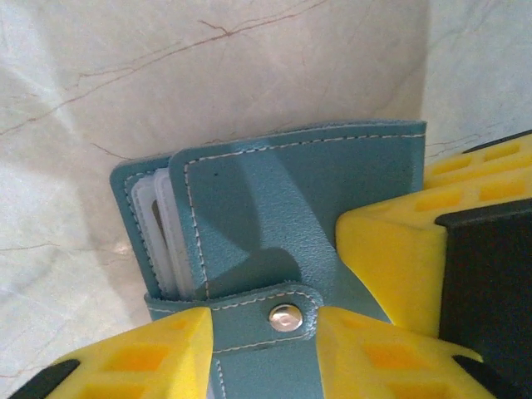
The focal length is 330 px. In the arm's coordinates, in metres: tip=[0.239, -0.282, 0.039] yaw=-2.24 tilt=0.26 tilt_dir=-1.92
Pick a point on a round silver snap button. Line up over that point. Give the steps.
Round silver snap button: at (286, 317)
Spot straight below the gripper: (263, 322)
Gap right in the image ≈ 0.007 m
Gap up in the image ≈ 0.003 m
Image right, in the arm's axes = (cos(yaw), sin(yaw)) = (cos(-2.24), sin(-2.24)) = (-0.620, -0.784)
Image up, in the arm's axes = (-sin(yaw), cos(yaw)) = (0.784, -0.620)
Move = gap right × image right + gap up × image up = 0.007 × (-0.620, -0.784) + 0.003 × (0.784, -0.620) = (-0.002, -0.007) m
New position = tip + move = (0.239, -0.282) + (-0.002, -0.007) = (0.237, -0.289) m
Length of the move = √((-0.002)² + (-0.007)²) = 0.007 m
Lined up before the move (within 0.02 m)? 0.007 < 0.02, so yes
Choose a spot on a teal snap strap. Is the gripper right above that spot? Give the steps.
Teal snap strap: at (249, 301)
Spot straight below the gripper: (263, 322)
Gap right in the image ≈ -0.003 m
Gap up in the image ≈ 0.008 m
Image right, in the arm's axes = (cos(yaw), sin(yaw)) = (cos(-2.24), sin(-2.24)) = (-0.620, -0.784)
Image up, in the arm's axes = (-sin(yaw), cos(yaw)) = (0.784, -0.620)
Move = gap right × image right + gap up × image up = -0.003 × (-0.620, -0.784) + 0.008 × (0.784, -0.620) = (0.008, -0.003) m
New position = tip + move = (0.239, -0.282) + (0.008, -0.003) = (0.247, -0.285) m
Length of the move = √(0.008² + (-0.003)²) = 0.009 m
Lined up (within 0.02 m)? 0.009 < 0.02, so yes
